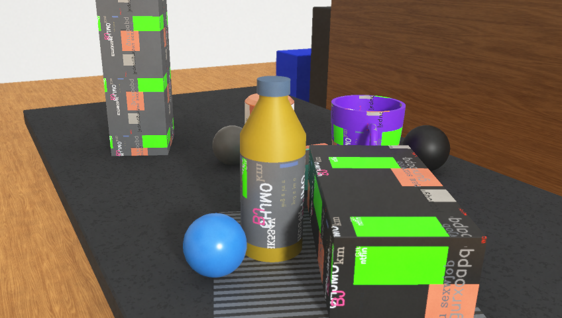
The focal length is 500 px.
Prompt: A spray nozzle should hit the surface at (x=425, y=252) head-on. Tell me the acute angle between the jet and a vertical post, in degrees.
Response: 90

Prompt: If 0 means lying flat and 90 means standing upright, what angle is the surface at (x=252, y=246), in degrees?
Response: 89

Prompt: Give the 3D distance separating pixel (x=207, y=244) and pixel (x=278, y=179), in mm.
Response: 85

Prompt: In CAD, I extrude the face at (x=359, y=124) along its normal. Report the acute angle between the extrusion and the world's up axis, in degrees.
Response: 87

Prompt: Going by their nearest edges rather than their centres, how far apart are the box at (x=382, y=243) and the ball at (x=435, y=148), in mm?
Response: 100

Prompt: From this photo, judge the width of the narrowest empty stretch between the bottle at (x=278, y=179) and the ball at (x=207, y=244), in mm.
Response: 12

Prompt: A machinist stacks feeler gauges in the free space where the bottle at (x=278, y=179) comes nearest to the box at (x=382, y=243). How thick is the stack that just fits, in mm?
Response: 13

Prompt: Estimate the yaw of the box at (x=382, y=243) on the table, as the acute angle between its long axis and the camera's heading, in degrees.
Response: 2

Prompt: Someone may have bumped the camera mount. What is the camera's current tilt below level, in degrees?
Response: 20

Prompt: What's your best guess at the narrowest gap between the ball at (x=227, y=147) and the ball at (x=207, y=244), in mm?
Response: 228

